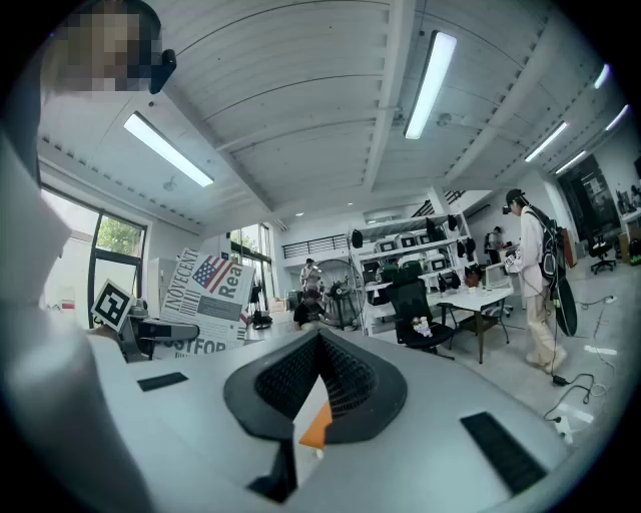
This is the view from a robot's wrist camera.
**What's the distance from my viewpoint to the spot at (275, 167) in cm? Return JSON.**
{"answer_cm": 205}

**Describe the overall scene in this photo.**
A fisheye view shows a bright indoor workspace with a white ceiling, strip lights, shelves, tables and chairs. Several people are around the room, including one standing on the right with a backpack and headgear. A pale surface with a dark mesh-textured piece fills the foreground, and a newspaper-print item stands on the left.

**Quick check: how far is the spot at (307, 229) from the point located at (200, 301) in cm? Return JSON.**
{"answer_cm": 590}

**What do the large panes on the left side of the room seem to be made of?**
They seem to be made of clear glass set in dark frames.

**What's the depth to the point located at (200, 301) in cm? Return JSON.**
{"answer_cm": 25}

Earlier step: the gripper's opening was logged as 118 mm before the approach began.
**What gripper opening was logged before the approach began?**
The logged gripper opening was 118 mm.

